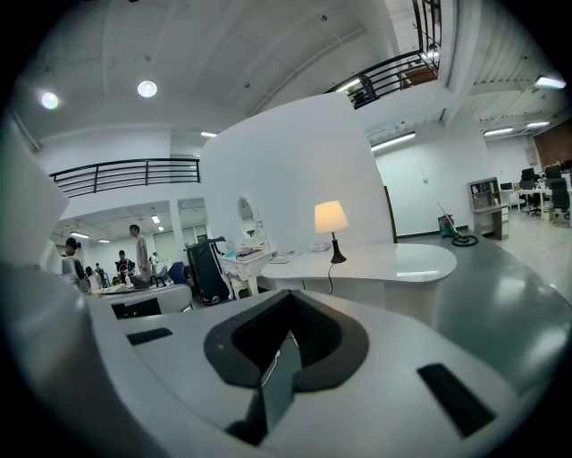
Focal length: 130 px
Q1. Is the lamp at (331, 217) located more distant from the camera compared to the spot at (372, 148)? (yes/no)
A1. no

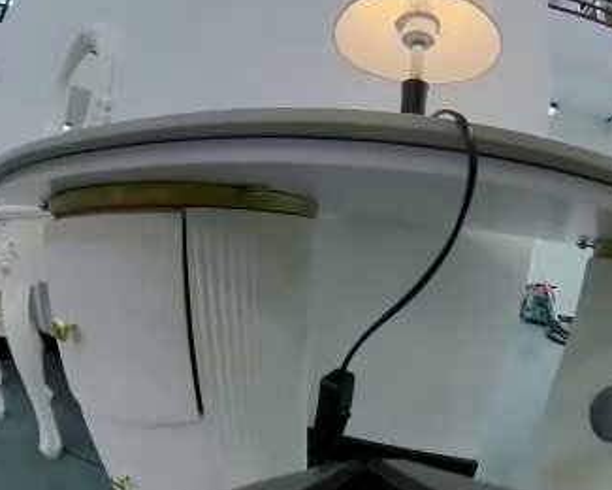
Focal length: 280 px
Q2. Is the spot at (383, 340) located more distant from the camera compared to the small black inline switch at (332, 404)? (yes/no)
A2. yes

